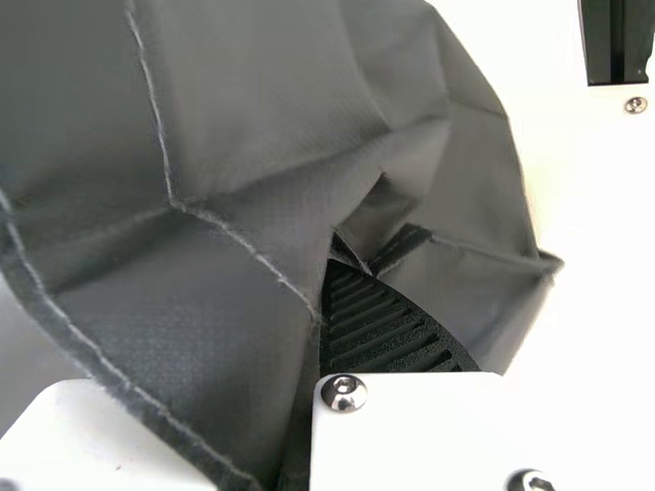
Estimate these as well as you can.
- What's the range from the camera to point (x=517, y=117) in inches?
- 14.3 inches
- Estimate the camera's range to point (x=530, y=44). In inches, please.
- 12.4 inches
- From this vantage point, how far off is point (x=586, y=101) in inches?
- 13.0 inches
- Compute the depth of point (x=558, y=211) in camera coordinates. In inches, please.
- 12.7 inches
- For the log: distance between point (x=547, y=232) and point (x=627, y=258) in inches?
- 2.2 inches
